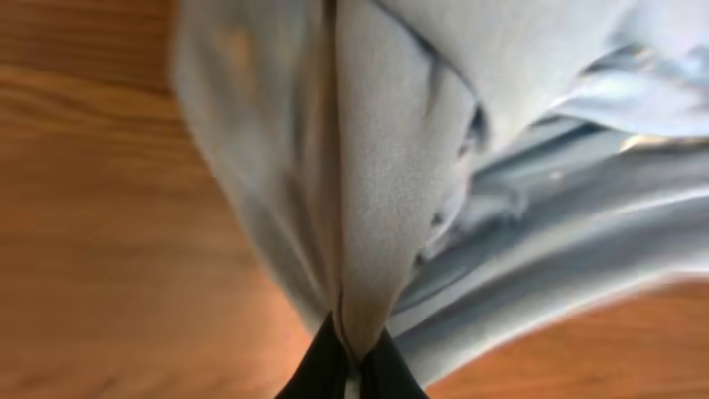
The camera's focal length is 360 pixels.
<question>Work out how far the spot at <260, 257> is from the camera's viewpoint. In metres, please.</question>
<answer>Approx. 0.174 metres.</answer>
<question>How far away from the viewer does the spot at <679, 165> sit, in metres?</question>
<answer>Approx. 0.183 metres.</answer>
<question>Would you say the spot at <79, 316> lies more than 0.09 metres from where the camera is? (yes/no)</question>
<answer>Yes.</answer>
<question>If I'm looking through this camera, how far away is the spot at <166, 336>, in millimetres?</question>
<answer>Approx. 190 millimetres.</answer>
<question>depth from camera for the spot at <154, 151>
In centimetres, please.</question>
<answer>Approx. 14.5 centimetres.</answer>
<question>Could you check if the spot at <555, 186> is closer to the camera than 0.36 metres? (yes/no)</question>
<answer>Yes.</answer>
